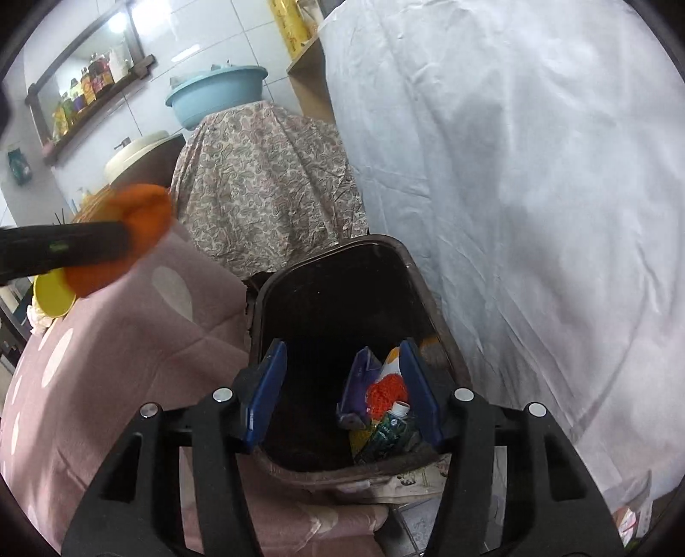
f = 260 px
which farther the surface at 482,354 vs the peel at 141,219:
the surface at 482,354
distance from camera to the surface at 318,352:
45.5 centimeters
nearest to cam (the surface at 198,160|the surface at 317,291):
the surface at 317,291
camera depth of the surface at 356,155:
42.8 centimeters
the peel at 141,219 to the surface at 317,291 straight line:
31.9 centimeters
